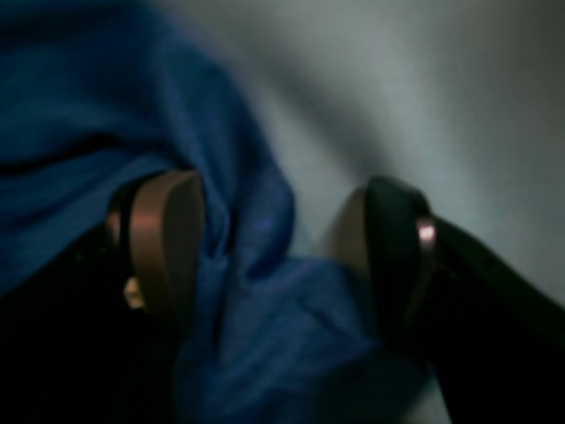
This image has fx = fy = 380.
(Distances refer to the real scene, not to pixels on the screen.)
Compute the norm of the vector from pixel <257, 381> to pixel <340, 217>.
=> about 2.1 in
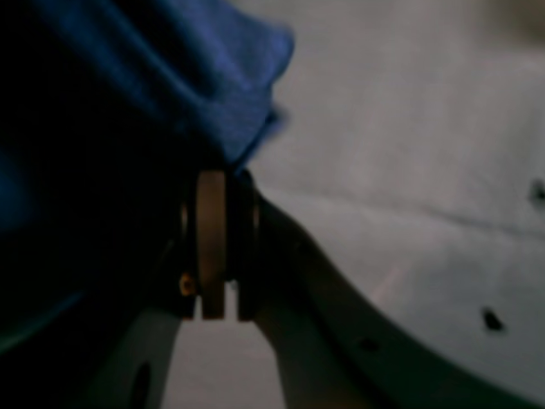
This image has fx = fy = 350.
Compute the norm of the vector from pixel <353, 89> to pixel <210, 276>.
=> about 7.1 in
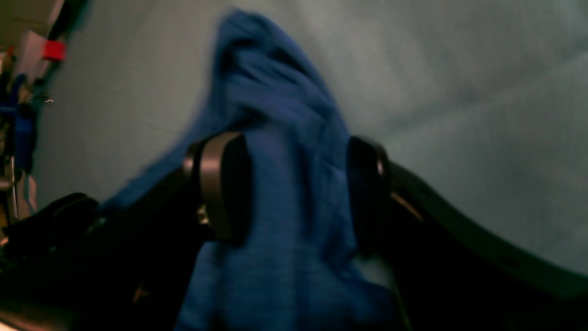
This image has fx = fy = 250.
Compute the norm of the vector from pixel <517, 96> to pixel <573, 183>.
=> about 1.5 in
